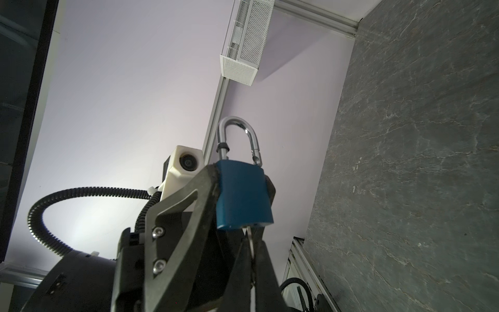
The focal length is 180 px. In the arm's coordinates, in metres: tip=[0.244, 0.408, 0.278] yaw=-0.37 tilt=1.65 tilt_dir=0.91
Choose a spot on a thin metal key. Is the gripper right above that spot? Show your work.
Thin metal key: at (251, 239)
Where the gripper would land: (250, 250)
Gap right in the image ≈ 0.006 m
Gap up in the image ≈ -0.002 m
Image right, in the arm's axes = (cos(yaw), sin(yaw)) = (cos(-0.37), sin(-0.37)) = (0.932, -0.362)
Image up, in the arm's axes = (-sin(yaw), cos(yaw)) = (0.362, 0.932)
Move = gap right · image right + gap up · image up = 0.006 · (0.932, -0.362) + (-0.002) · (0.362, 0.932) = (0.005, -0.004) m
Target = tip + move = (0.244, 0.408) + (0.005, -0.004) = (0.249, 0.404) m
Length of the move = √(0.005² + (-0.004)²) = 0.006 m
Lined up (within 0.02 m)? 0.006 < 0.02, so yes
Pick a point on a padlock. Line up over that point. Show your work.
Padlock: at (243, 194)
Where the gripper would land: (250, 250)
Gap right in the image ≈ 0.023 m (measured in the arm's xy plane; from this camera angle, the point appears left of the landing spot)
Gap up in the image ≈ 0.010 m
Image right, in the arm's axes = (cos(yaw), sin(yaw)) = (cos(-0.37), sin(-0.37)) = (0.932, -0.362)
Image up, in the arm's axes = (-sin(yaw), cos(yaw)) = (0.362, 0.932)
Move = gap right · image right + gap up · image up = 0.023 · (0.932, -0.362) + 0.010 · (0.362, 0.932) = (0.025, 0.001) m
Target = tip + move = (0.244, 0.408) + (0.025, 0.001) = (0.269, 0.409) m
Length of the move = √(0.025² + 0.001²) = 0.025 m
Lined up to begin with (within 0.02 m)? 0.025 ≥ 0.02, so no
